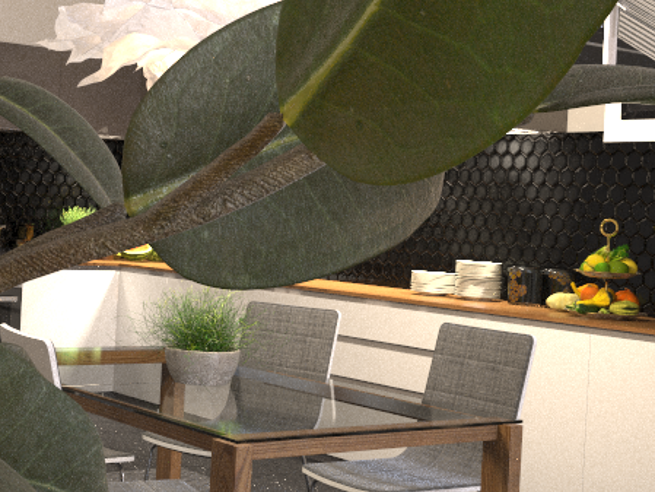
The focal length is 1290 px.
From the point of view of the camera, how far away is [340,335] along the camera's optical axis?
21.6 feet

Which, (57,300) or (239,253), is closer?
(239,253)

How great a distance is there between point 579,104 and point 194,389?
3.52 meters

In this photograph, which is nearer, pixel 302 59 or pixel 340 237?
pixel 302 59

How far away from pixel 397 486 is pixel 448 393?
1.80 ft

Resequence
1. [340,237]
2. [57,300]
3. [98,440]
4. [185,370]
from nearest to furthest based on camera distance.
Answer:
[340,237]
[98,440]
[185,370]
[57,300]

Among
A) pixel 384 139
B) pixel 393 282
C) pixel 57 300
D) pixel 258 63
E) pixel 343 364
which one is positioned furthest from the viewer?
pixel 57 300

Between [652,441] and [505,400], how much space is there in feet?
3.97

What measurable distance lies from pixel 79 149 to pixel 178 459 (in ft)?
14.2

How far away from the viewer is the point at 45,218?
8504 millimetres

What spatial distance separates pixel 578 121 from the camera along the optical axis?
622 centimetres

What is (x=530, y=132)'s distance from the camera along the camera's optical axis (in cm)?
626

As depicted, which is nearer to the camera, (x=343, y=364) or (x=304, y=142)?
(x=304, y=142)

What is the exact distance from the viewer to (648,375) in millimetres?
5156

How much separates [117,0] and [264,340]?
1.71 meters

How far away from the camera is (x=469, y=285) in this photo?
20.9ft

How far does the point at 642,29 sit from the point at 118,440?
3.57 meters

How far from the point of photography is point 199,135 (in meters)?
0.48

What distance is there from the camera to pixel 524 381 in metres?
4.13

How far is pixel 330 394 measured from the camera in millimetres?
3972

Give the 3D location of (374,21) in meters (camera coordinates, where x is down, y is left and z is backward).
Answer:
(-0.07, -0.01, -0.38)

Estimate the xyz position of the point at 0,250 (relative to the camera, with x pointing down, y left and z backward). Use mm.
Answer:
(29, 2039, -7922)

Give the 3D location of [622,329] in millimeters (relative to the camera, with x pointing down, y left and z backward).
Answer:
(326, -1152, -5252)
